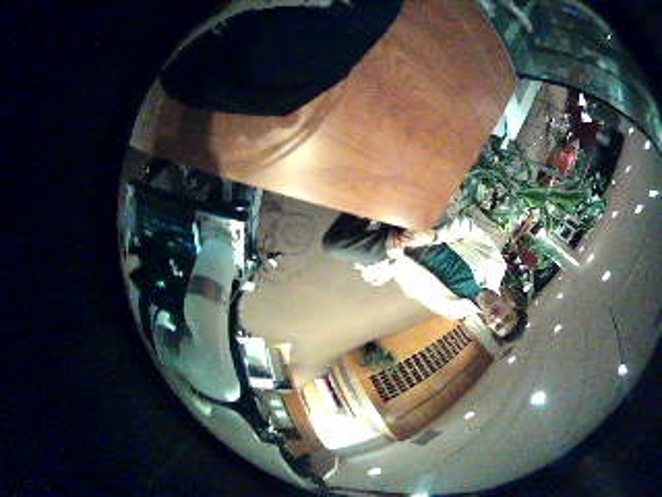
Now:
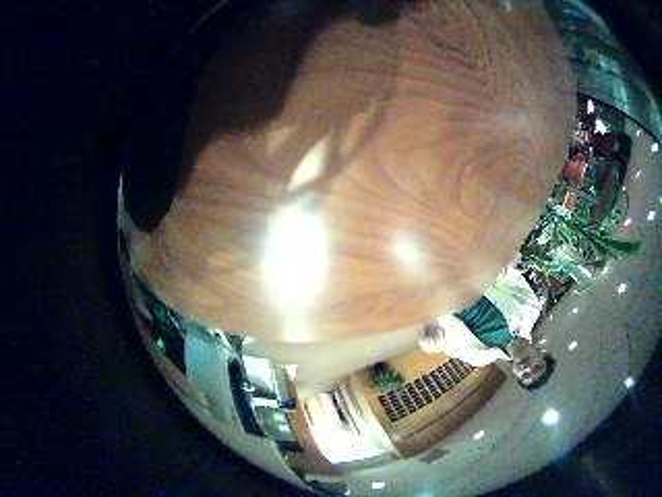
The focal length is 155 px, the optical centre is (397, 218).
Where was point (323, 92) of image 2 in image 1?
[335, 93]
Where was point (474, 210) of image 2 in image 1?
[392, 133]
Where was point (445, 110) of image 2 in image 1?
[370, 95]
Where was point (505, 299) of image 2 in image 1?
[471, 253]
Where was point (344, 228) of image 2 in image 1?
[338, 130]
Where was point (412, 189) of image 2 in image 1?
[360, 119]
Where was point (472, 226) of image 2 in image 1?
[394, 143]
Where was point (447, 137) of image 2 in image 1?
[371, 103]
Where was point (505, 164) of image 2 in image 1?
[407, 114]
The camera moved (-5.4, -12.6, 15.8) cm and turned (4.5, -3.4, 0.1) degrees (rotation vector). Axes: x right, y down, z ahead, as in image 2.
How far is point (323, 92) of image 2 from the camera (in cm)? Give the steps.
Match in image 1: (335, 93)
Lens distortion: too large to triangulate
Depth ≈ 4.1 cm
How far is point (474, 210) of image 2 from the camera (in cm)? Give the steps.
Match in image 1: (392, 133)
Lens distortion: small
Without the rotation = (392, 133) rotated by (-4.5, 3.4, -0.1) degrees = (401, 148)
Disparity in x = 401 − 474 = -73 px
Pixels from centre = 401 − 397 = 4 px
Depth = (focal length × move right − pixels from centre × move ahead) ÷ disparity = (155 × (-5.4) − 4 × 15.8) ÷ (-73) = (-837 − 63.2) ÷ (-73) = -900.2 ÷ (-73) = 12.3 cm
